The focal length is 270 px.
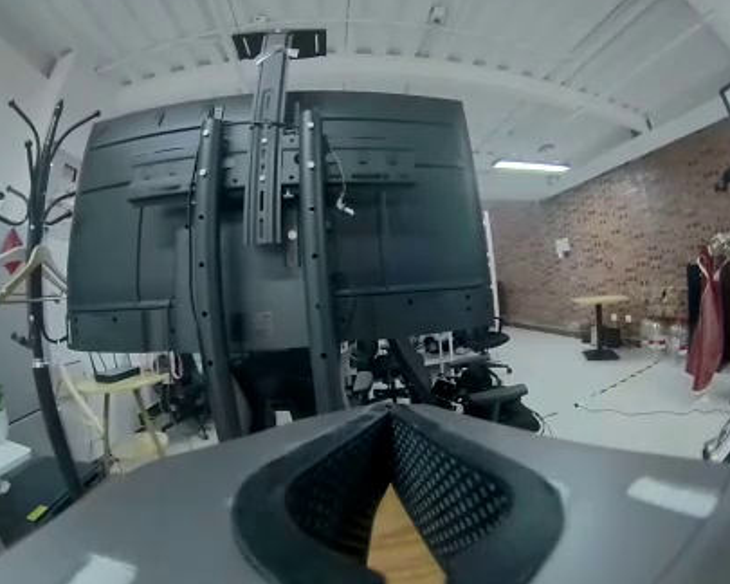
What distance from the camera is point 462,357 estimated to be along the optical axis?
2.996 meters

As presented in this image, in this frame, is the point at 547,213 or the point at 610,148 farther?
the point at 547,213

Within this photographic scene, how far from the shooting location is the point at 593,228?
10.399 ft

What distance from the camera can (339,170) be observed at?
545 millimetres

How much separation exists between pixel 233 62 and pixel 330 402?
8.543 feet

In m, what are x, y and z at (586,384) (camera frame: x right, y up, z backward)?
(2.135, -0.949, -2.095)

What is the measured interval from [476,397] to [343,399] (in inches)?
28.26

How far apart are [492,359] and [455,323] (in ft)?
10.750

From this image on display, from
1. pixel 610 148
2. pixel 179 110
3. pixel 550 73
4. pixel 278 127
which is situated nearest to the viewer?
pixel 278 127

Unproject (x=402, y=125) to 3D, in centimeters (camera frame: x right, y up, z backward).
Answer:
(9.6, 45.5, -65.9)

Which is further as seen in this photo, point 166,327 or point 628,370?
point 628,370

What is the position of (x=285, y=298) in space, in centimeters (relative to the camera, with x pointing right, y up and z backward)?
(-16.9, -1.4, -57.4)

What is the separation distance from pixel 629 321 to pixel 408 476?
4.430m

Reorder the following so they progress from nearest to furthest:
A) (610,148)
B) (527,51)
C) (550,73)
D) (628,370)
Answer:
1. (527,51)
2. (550,73)
3. (628,370)
4. (610,148)

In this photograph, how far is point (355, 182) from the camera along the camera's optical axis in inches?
21.79

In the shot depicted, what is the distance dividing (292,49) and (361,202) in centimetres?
44.0

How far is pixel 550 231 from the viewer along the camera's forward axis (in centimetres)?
397.8

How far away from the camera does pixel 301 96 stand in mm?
650

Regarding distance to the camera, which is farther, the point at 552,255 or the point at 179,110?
the point at 552,255

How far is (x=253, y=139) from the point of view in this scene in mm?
526

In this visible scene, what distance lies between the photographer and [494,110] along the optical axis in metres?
2.355

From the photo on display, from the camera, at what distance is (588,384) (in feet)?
6.851

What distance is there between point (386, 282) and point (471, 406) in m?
0.818
